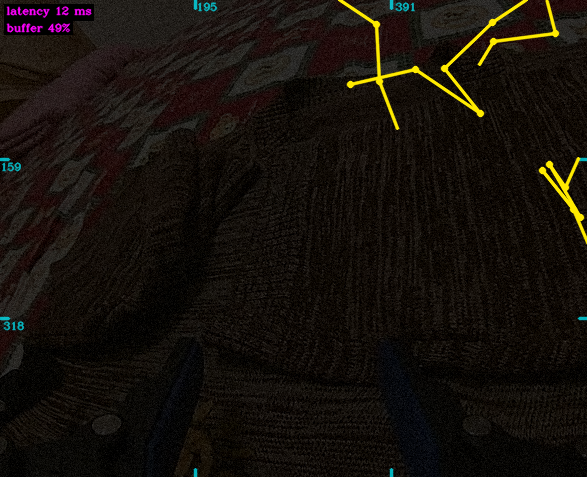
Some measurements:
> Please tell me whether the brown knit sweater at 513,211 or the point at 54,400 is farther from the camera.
point at 54,400
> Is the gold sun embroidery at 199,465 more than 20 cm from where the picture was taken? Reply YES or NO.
NO.
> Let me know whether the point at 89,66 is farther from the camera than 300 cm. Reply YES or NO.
NO.
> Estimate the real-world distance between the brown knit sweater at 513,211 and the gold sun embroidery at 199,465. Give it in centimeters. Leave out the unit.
14.3
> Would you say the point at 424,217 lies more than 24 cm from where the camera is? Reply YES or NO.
NO.
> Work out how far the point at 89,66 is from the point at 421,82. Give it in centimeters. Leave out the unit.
138.4
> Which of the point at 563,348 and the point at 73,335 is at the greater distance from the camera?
point at 73,335
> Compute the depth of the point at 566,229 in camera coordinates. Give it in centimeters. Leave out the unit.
10.9
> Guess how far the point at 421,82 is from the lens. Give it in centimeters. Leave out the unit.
22.4
